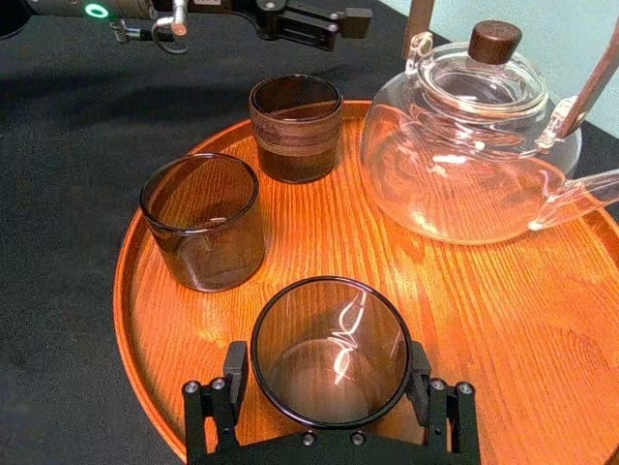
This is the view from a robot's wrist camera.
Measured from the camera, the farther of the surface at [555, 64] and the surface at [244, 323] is the surface at [555, 64].
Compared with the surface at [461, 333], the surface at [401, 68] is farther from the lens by 0.23 meters.
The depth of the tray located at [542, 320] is 0.23 meters.
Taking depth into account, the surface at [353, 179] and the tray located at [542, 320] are 0.17 meters apart.
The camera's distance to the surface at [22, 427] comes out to 0.19 meters.
